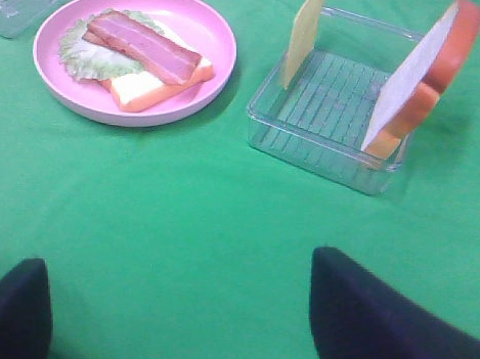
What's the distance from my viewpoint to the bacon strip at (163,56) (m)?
0.502m.
